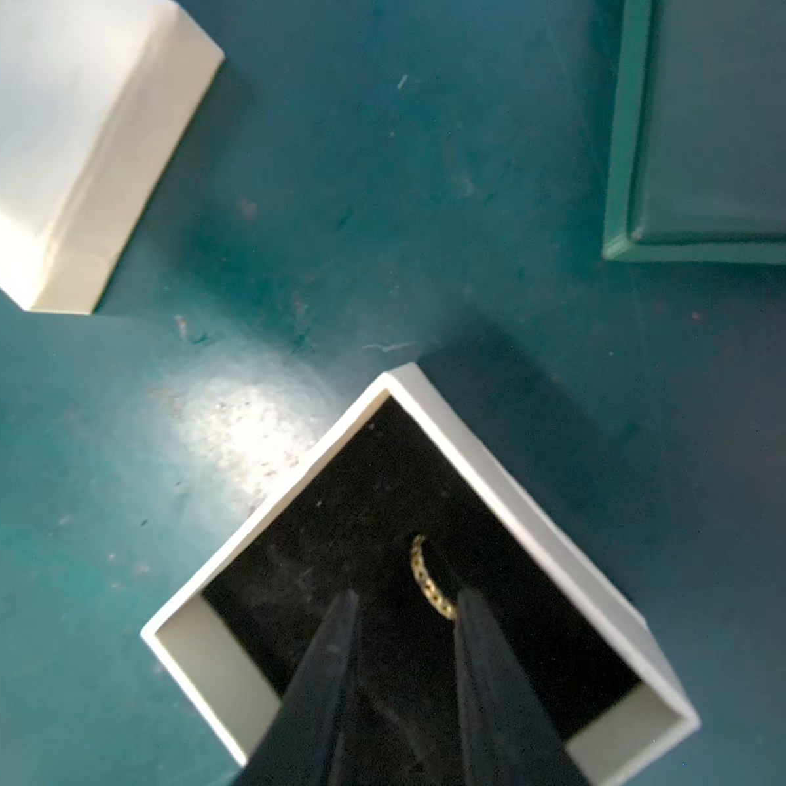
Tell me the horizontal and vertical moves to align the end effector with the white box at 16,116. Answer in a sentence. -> Centering the claw on the white box at 16,116 means moving it 10.2cm left and 9.3cm up.
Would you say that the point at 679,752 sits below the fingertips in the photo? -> Yes.
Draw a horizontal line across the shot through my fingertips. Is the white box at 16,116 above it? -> Yes.
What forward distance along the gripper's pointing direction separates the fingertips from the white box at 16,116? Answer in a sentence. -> Along where the gripper points, the separation between its tips and the white box at 16,116 is 6.5cm.
